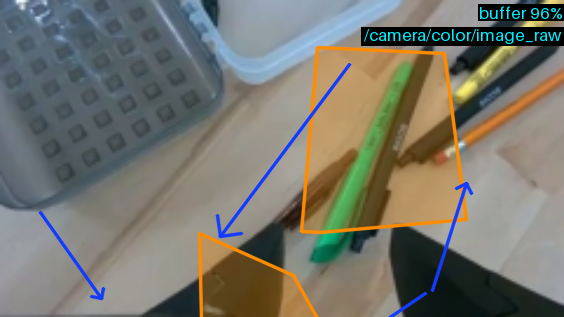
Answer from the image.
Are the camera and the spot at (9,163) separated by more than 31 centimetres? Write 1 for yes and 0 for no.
0
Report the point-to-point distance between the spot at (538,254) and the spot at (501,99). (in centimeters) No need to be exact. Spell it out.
Ten centimetres
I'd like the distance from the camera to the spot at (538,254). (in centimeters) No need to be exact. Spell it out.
Twenty-two centimetres
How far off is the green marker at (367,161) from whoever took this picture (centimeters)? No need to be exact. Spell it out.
Twenty-two centimetres
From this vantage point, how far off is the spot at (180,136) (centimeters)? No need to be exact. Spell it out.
Twenty-three centimetres
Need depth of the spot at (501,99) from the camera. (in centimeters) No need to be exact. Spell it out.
Twenty-four centimetres
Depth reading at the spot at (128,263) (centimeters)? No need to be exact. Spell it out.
Twenty-two centimetres
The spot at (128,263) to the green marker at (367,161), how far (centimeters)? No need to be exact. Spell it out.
Fifteen centimetres
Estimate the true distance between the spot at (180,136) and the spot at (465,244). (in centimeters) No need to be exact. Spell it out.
Nineteen centimetres
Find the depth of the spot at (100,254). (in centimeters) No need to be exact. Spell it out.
Twenty-two centimetres
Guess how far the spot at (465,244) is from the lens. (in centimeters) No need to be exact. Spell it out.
Twenty-two centimetres
